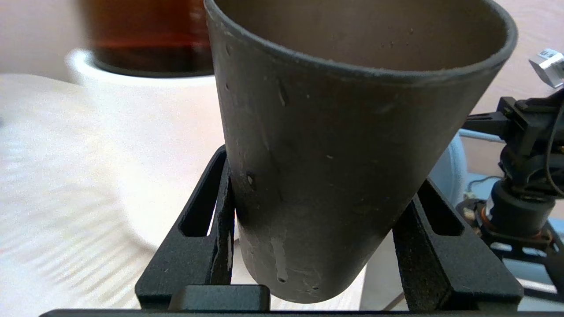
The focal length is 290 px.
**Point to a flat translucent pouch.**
not found

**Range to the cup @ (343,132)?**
53 mm

